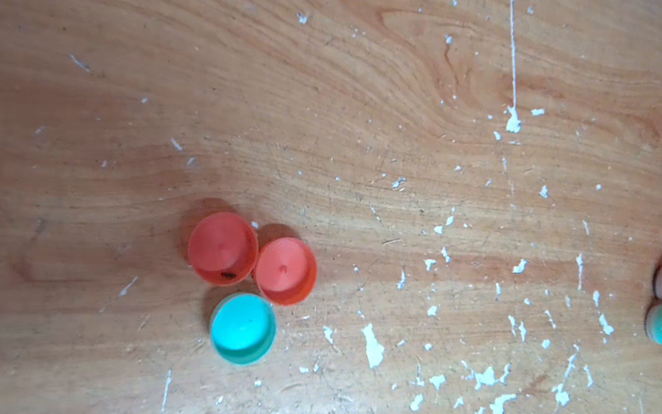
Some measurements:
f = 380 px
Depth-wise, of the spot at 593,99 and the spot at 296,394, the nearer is the spot at 296,394.
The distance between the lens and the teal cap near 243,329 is 0.148m.
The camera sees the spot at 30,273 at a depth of 0.122m.
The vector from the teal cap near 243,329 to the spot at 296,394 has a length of 0.040m.
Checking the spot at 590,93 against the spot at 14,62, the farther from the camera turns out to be the spot at 590,93.
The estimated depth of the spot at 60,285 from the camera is 0.126m.
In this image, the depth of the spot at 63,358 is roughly 0.125m.
